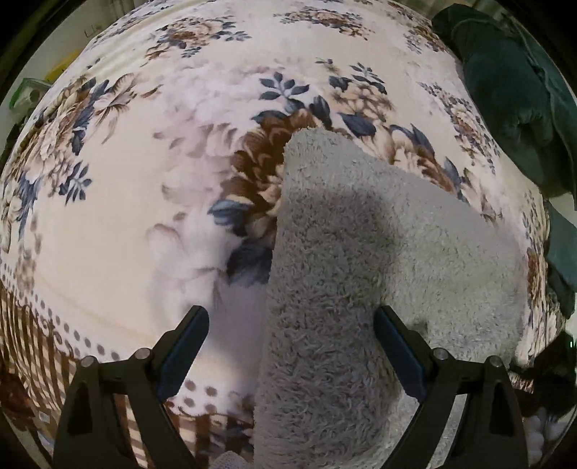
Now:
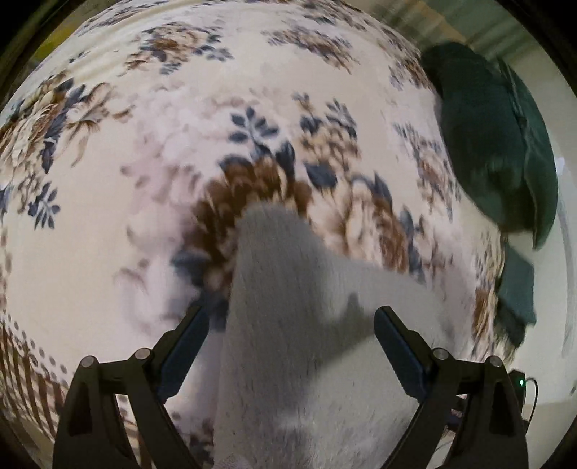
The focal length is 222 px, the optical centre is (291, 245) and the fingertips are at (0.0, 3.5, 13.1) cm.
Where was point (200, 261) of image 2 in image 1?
[242, 208]
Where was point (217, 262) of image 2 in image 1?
[261, 209]
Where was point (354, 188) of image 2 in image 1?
[394, 137]
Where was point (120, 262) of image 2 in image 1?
[154, 218]
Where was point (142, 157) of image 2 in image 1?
[174, 123]
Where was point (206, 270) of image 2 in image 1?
[248, 217]
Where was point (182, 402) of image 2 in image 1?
[219, 374]
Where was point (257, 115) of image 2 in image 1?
[285, 77]
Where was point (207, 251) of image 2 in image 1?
[248, 198]
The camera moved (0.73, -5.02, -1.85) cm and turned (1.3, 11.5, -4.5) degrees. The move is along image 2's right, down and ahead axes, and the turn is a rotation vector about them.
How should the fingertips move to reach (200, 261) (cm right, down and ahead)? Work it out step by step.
In image 1: (242, 208)
Lens distortion: small
With the camera's turn undone = (242, 208) rotated by (-1.3, -11.5, 4.5) degrees = (196, 205)
Disparity in y = 205 - 261 = -56 px
Pixels from centre = 205 - 245 = -40 px
Depth = (focal length * move down - pixels from centre * move ahead) / disparity = (222 * (-5.02) - (-40) * (-1.85)) / (-56) = (-1114.44 - 74) / (-56) = -1188.44 / (-56) = 21.2 cm
Right of the camera: about -9.2 cm
Down from the camera: about 1.6 cm
From the fingertips = (right, down, depth) - fingertips = (-9.2, 1.6, 21.2) - (0.0, 3.5, 13.1) = (-9.2, -1.9, 8.1) cm
Between the fingers? no
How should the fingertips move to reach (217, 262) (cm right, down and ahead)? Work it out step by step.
In image 1: (261, 209)
Lens distortion: small
With the camera's turn undone = (261, 209) rotated by (-1.3, -11.5, 4.5) degrees = (217, 208)
Disparity in y = 208 - 262 = -54 px
Pixels from centre = 208 - 245 = -37 px
Depth = (focal length * move down - pixels from centre * move ahead) / disparity = (222 * (-5.02) - (-37) * (-1.85)) / (-54) = (-1114.44 - 68.45) / (-54) = -1182.89 / (-54) = 21.9 cm
Right of the camera: about -7.6 cm
Down from the camera: about 1.8 cm
From the fingertips = (right, down, depth) - fingertips = (-7.6, 1.8, 21.9) - (0.0, 3.5, 13.1) = (-7.6, -1.7, 8.8) cm
Between the fingers? no
